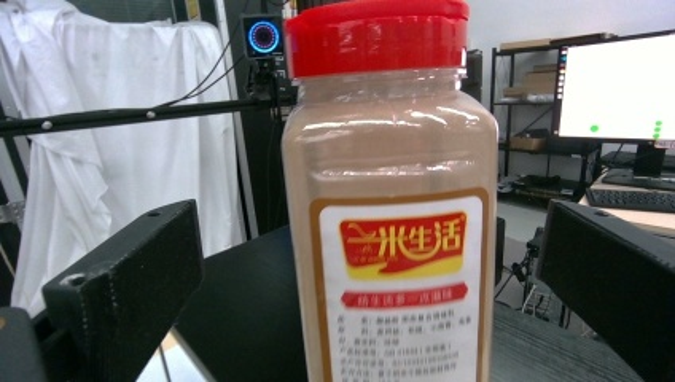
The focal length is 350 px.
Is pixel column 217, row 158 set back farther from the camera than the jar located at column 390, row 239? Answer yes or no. yes
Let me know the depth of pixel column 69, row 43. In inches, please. 56.7 inches from the camera.
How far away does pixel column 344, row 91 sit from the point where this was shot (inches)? Somewhere near 4.2 inches.
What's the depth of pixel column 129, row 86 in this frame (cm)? It's about 161.4 centimetres away.
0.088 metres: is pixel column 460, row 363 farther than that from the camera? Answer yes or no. yes
